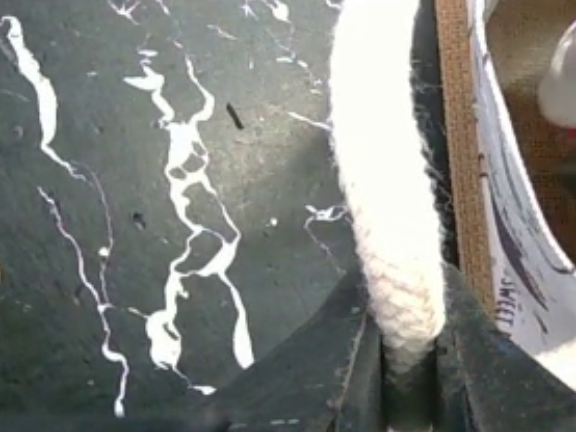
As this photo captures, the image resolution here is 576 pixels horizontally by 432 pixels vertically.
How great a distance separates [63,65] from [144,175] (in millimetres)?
49

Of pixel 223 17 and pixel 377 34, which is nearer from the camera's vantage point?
pixel 377 34

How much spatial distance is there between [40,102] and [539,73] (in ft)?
0.63

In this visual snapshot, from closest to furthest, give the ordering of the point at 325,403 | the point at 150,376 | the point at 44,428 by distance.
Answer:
1. the point at 44,428
2. the point at 325,403
3. the point at 150,376

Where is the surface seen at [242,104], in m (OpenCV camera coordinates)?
(-0.016, -0.042, 0.313)

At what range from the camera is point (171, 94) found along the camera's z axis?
31.2 cm

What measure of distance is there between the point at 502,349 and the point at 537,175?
0.23m

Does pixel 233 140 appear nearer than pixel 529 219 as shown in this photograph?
No

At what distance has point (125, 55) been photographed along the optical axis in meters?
0.31

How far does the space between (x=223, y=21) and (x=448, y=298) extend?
0.22 m

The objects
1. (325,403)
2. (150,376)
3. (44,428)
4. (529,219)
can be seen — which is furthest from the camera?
(150,376)

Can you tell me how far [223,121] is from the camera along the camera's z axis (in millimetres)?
312

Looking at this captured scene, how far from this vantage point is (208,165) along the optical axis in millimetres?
311

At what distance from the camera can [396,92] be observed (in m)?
0.10

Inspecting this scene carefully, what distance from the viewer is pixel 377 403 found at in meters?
0.11

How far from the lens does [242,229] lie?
1.018 feet

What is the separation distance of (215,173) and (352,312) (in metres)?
0.20

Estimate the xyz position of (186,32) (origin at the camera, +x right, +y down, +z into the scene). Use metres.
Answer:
(-0.037, -0.069, 0.313)

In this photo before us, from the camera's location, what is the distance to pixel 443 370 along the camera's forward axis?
10.0 cm

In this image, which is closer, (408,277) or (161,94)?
(408,277)

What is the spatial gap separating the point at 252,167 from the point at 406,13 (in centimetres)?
20.9

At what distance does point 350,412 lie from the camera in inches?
3.40

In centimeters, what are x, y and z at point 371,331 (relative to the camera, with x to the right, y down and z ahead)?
(1.2, 1.6, 11.2)
